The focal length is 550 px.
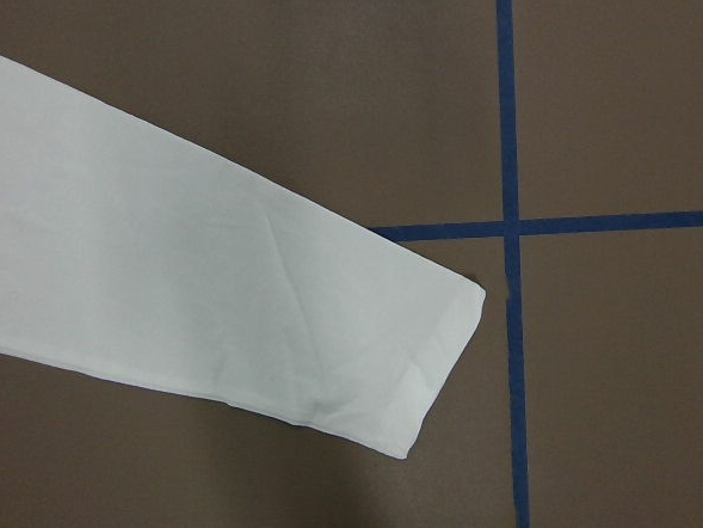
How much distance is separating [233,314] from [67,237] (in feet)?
0.393

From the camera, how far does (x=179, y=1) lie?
350 millimetres

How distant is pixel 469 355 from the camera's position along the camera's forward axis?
1.172ft

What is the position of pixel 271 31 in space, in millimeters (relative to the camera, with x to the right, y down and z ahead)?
(-51, -148, 349)

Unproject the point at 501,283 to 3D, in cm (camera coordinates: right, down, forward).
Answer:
(9.6, 1.3, 35.4)

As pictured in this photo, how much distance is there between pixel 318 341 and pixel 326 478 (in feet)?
0.300

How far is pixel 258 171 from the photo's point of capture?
1.163ft

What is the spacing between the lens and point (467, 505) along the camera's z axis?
36.2 cm

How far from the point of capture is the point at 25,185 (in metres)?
0.359

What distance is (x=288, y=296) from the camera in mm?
356

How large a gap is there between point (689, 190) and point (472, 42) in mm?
166

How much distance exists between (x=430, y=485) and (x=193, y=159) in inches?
10.29

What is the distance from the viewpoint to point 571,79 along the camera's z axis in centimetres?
34.5

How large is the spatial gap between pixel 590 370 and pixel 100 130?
0.351m

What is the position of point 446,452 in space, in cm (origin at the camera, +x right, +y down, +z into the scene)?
(6.2, 12.2, 36.1)

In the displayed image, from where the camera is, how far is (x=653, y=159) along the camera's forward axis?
0.346m

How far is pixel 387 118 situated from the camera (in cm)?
35.0

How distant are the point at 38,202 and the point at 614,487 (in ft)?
1.367
